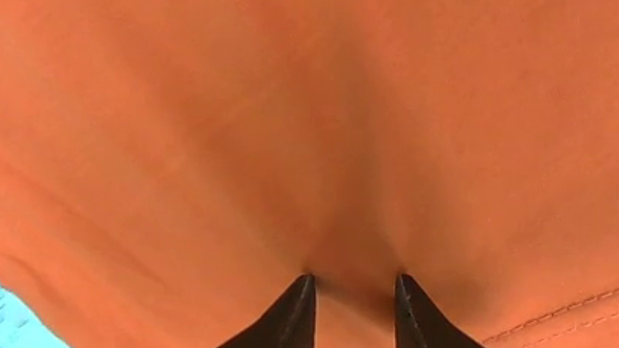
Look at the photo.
Centering the tool tip on the fabric at x=529, y=74 calls for a sideways translation of 3 centimetres right.
The fabric at x=529, y=74 sits 11 centimetres from the camera.
